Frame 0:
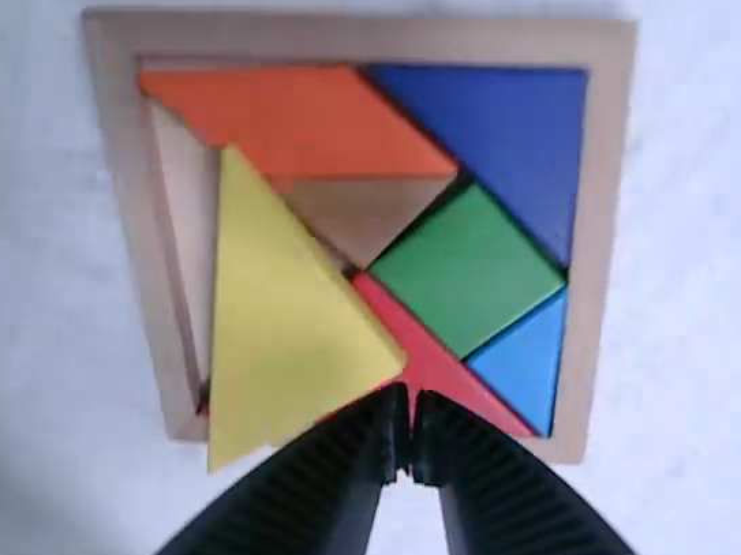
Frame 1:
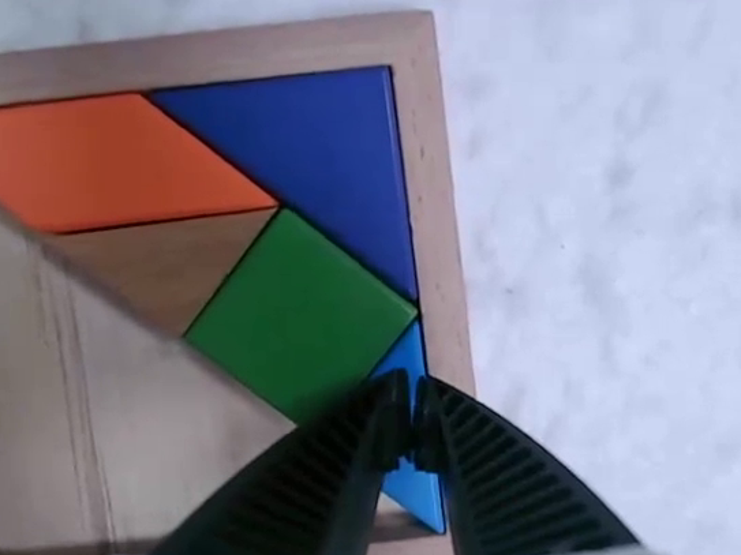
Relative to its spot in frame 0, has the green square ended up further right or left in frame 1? Left.
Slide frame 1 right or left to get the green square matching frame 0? Right.
